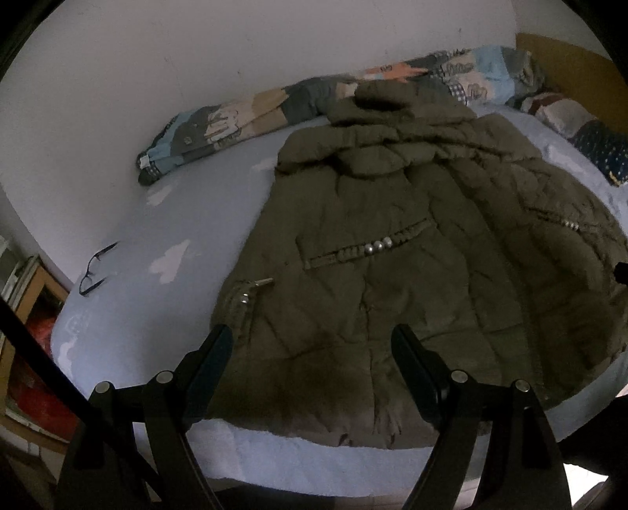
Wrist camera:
[request] When you look at this picture and think about how far things are from the camera, which would you say is nearer, the spot at pixel (155, 383) or the olive-green quilted jacket at (393, 251)? Use a full sentence.
[reply] Between the spot at pixel (155, 383) and the olive-green quilted jacket at (393, 251), the one that comes first in depth is the spot at pixel (155, 383).
[request] When you look at this picture and think about how far things are from the camera, which would you say is nearer, the patchwork quilt roll at (243, 114) or the pale blue bed at (188, 220)? Use a full sentence.
[reply] Between the patchwork quilt roll at (243, 114) and the pale blue bed at (188, 220), the one that comes first in depth is the pale blue bed.
[request] When you look at this picture and think about how far things are from the camera, which would you say is nearer, the spot at pixel (280, 103) or the spot at pixel (501, 166)? Use a full sentence.
[reply] Between the spot at pixel (280, 103) and the spot at pixel (501, 166), the one that comes first in depth is the spot at pixel (501, 166).
[request] When you look at this picture and think about how far things are from the camera, which would you say is nearer, the spot at pixel (238, 119) or the spot at pixel (510, 238)? Use a full sentence.
[reply] Between the spot at pixel (238, 119) and the spot at pixel (510, 238), the one that comes first in depth is the spot at pixel (510, 238).
[request] Let me know the depth of the spot at pixel (514, 241). Round it. Use a full sentence.
[reply] From where the picture was taken, the spot at pixel (514, 241) is about 7 inches away.
[request] Report the depth value at the spot at pixel (311, 243). Round it. Use a full sentence.
[reply] As far as I can tell, the spot at pixel (311, 243) is 10 inches from the camera.
[request] Tell me how far it is between the spot at pixel (155, 383) and the olive-green quilted jacket at (393, 251). Round it. Use a full sentence.
[reply] The 3D distance between the spot at pixel (155, 383) and the olive-green quilted jacket at (393, 251) comes to 8 inches.
